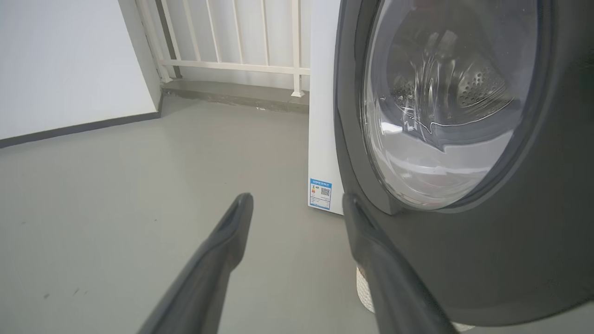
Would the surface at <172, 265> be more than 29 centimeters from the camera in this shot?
Yes.
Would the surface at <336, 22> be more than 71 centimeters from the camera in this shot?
No.
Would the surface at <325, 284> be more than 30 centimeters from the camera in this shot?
Yes.
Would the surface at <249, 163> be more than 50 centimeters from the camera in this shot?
Yes.
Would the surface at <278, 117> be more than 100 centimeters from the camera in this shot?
Yes.
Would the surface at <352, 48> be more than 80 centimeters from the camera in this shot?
No.
